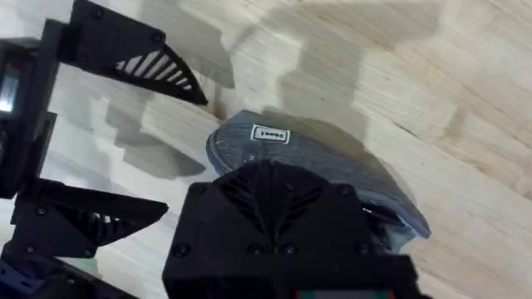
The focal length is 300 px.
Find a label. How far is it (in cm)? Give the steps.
Location: (263, 133)
Edge pixels: (251, 132), (289, 136)
Size in the image = √((289 − 251)² + (136 − 132)²) = 38 px
Physical size ≈ 3.7 cm
Depth = focal length × physical size ÷ size in the image = 300 × 3.7 ÷ 38 = 29.2 cm
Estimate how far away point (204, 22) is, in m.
0.31
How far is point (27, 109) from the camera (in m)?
0.19
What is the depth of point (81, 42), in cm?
18.4
